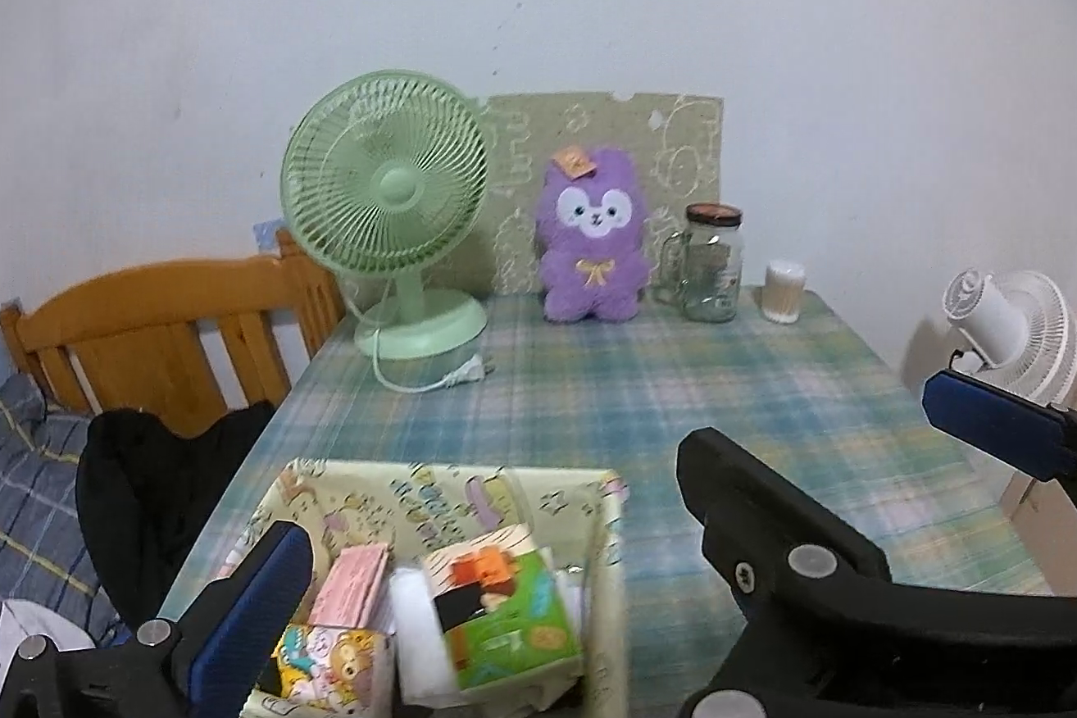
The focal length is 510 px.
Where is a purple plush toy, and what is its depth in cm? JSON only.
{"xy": [592, 202], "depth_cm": 57.9}
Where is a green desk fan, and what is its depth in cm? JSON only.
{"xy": [382, 177], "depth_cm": 43.1}
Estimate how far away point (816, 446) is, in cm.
39.3
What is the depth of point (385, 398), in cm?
51.5
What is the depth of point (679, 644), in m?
0.263
